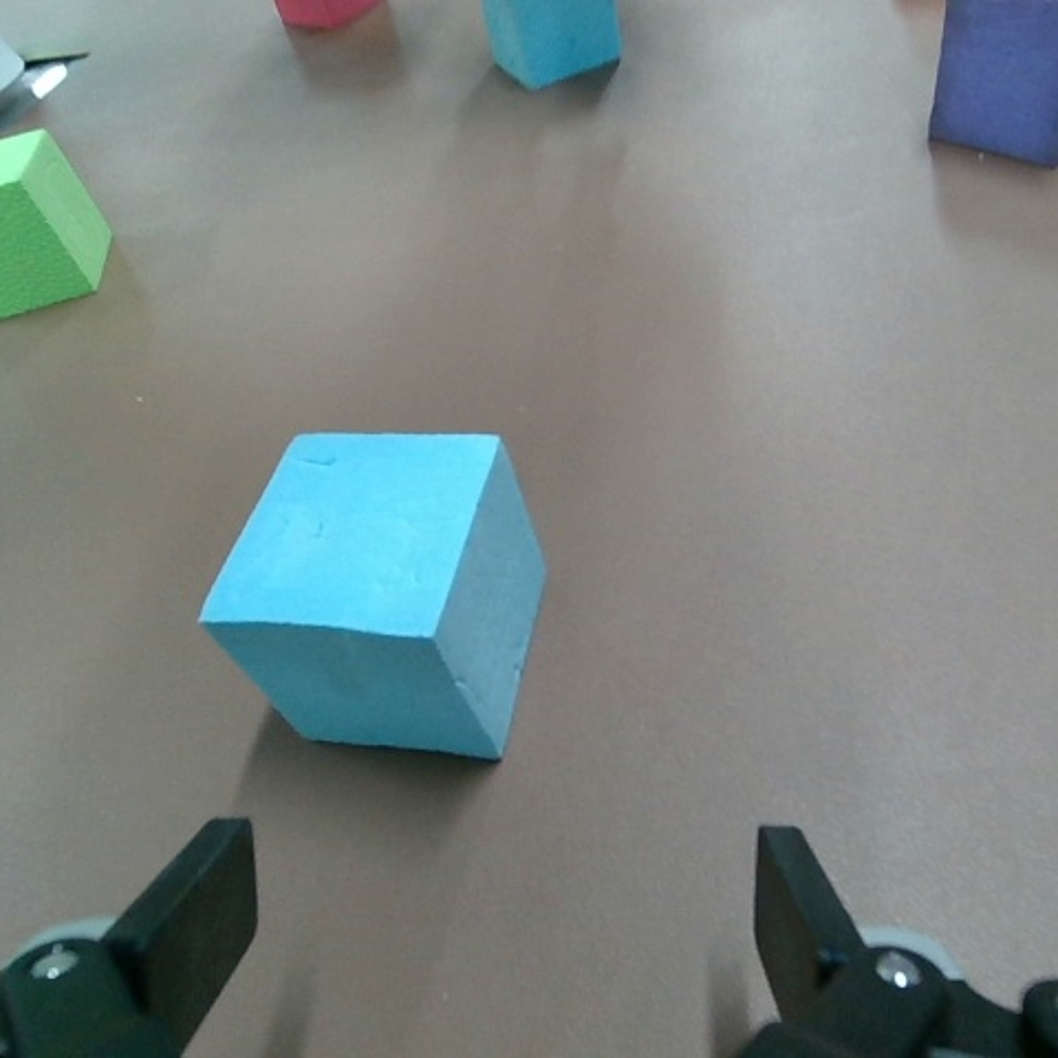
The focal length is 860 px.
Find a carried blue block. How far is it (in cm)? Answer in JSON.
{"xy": [547, 42], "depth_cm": 48.5}
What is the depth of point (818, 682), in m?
0.223
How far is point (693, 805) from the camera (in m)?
0.207
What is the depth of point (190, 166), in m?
0.516
